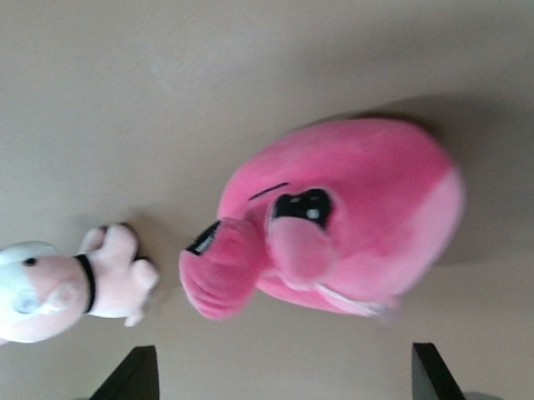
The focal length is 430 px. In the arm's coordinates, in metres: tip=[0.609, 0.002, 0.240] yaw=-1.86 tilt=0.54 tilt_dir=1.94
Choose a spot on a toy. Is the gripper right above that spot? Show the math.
Toy: at (334, 217)
Spot straight below the gripper: (375, 222)
Offset right in the picture: about -0.014 m
Offset up in the picture: about 0.016 m
Picture right, in the arm's axes = (cos(yaw), sin(yaw)) = (cos(-1.86), sin(-1.86)) = (-0.285, -0.958)
Picture up, in the arm's axes = (-sin(yaw), cos(yaw)) = (0.958, -0.285)
Move = offset right * picture right + offset up * picture up = -0.014 * (-0.285, -0.958) + 0.016 * (0.958, -0.285) = (0.019, 0.009) m
Goal = tip + move = (0.609, 0.002) + (0.019, 0.009) = (0.628, 0.011) m
Distance to move = sqrt(0.019^2 + 0.009^2) = 0.021 m
Lined up (within 0.02 m)? 0.021 >= 0.02, so no
